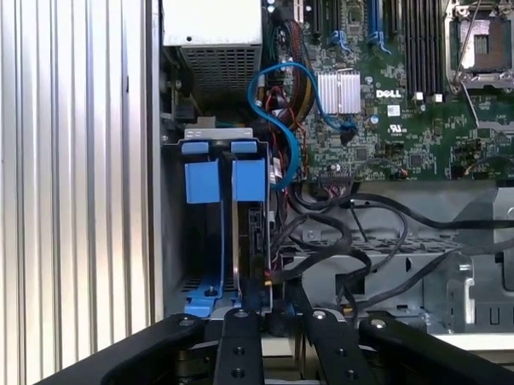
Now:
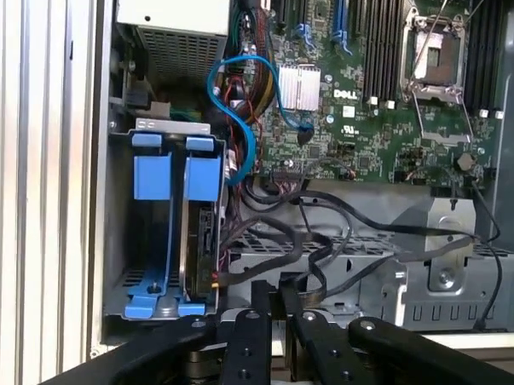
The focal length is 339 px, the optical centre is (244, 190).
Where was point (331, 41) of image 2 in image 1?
[368, 43]
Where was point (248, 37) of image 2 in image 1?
[285, 51]
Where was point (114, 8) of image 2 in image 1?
[160, 35]
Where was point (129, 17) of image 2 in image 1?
[173, 41]
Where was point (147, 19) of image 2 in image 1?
[189, 39]
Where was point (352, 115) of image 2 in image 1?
[398, 113]
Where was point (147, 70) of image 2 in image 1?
[192, 88]
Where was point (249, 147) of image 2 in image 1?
[292, 151]
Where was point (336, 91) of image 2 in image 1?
[378, 91]
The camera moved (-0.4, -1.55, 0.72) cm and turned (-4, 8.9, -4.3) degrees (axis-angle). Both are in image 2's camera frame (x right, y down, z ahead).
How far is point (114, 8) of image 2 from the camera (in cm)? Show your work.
Same point in image 1: (160, 35)
Lens distortion: small
With the camera's turn undone = (160, 35) rotated by (4, -8.9, 4.3) degrees = (111, -12)
Disparity in y = -12 - 8 = -20 px
Pixels from centre = -12 - 190 = -202 px
Depth = (focal length * move down - pixels from centre * move ahead) / disparity = (339 * (-1.55) - (-202) * 0.72) / (-20) = (-525.45 - (-145.44)) / (-20) = -380.01 / (-20) = 19.0 cm
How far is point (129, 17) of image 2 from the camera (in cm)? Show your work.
Same point in image 1: (173, 41)
Lens distortion: small
With the camera's turn undone = (173, 41) rotated by (4, -8.9, 4.3) degrees = (126, -3)
Disparity in y = -3 - 17 = -20 px
Pixels from centre = -3 - 190 = -193 px
Depth = (focal length * move down - pixels from centre * move ahead) / disparity = (339 * (-1.55) - (-193) * 0.72) / (-20) = (-525.45 - (-138.96)) / (-20) = -386.49 / (-20) = 19.3 cm
